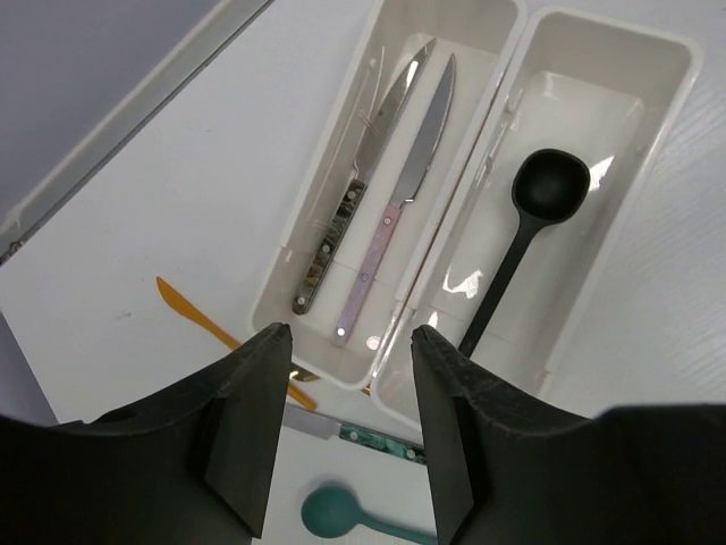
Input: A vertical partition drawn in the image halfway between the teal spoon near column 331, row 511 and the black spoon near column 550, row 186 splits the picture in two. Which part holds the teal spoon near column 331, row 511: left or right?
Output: Left.
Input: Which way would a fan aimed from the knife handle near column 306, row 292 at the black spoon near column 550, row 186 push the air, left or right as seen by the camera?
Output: Right.
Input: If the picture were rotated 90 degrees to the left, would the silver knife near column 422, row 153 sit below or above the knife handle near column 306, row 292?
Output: Above.
